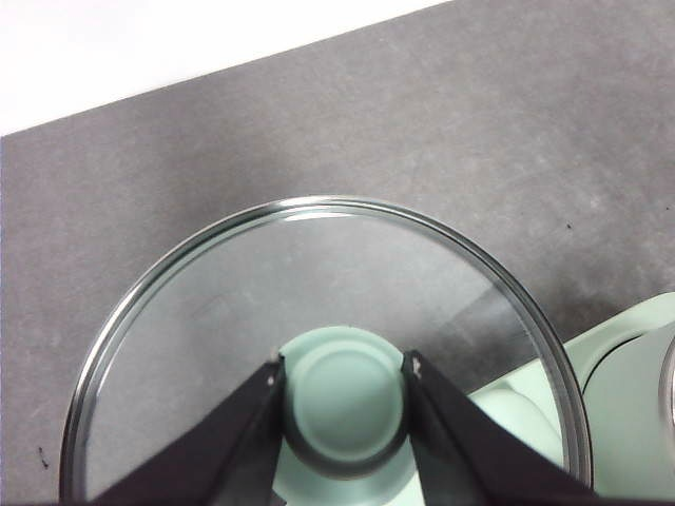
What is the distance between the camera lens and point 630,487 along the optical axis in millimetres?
264

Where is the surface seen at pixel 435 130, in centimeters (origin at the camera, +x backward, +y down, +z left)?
(-46.9, -12.1, -8.8)

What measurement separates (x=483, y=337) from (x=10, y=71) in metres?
0.457

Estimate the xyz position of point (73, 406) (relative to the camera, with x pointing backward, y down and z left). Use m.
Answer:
(-0.145, 0.046, 0.082)

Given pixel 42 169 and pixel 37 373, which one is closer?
pixel 37 373

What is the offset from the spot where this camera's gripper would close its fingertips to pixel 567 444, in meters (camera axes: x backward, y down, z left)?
(-0.025, 0.029, -0.067)

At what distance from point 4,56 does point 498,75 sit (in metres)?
0.459

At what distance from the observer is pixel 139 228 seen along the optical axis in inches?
15.81

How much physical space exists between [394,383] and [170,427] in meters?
0.291

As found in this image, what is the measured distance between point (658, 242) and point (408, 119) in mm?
256

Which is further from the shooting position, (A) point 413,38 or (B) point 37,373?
(A) point 413,38

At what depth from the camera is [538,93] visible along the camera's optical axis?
49.8 cm

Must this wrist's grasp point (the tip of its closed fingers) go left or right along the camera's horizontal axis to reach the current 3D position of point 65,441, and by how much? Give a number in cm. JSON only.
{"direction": "left", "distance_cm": 8.3}

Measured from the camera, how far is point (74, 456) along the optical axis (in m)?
0.141

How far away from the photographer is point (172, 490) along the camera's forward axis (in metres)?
0.069

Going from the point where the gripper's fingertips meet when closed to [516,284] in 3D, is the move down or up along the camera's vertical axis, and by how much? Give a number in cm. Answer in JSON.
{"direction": "up", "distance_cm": 1.9}

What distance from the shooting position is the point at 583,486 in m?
0.068

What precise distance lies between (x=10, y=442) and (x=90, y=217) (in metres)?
0.176

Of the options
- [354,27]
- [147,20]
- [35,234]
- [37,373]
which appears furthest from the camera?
[354,27]

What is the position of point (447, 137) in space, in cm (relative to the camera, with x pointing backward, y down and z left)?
(-46.7, -11.3, -10.0)

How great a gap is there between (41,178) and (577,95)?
518 mm

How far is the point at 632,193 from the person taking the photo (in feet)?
1.499

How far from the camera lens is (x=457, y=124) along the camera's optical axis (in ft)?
1.555

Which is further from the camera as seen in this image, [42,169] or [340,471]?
[42,169]

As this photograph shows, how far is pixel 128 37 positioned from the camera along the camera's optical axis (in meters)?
0.432

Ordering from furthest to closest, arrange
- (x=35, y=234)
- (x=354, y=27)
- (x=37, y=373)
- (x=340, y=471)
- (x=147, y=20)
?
(x=354, y=27), (x=147, y=20), (x=35, y=234), (x=37, y=373), (x=340, y=471)

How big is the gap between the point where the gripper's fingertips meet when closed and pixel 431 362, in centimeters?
27.2
